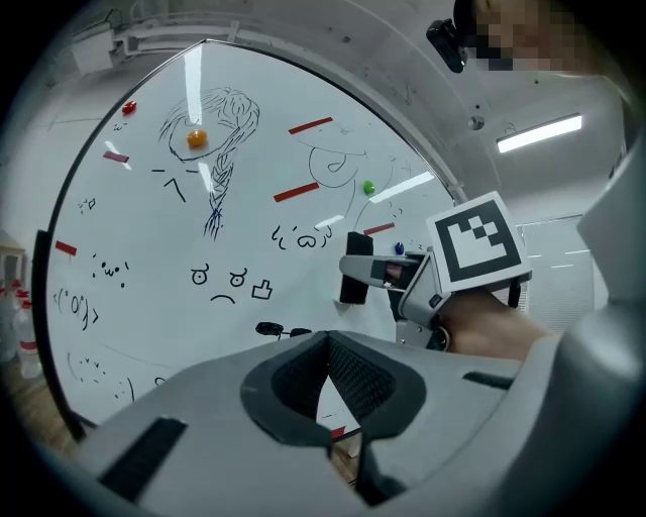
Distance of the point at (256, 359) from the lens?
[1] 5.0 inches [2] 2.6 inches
2
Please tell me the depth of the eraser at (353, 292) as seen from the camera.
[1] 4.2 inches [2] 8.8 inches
2
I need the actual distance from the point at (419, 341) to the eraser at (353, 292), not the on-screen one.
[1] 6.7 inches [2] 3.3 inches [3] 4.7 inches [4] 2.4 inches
3
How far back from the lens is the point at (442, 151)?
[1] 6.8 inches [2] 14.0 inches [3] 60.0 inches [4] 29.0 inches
3
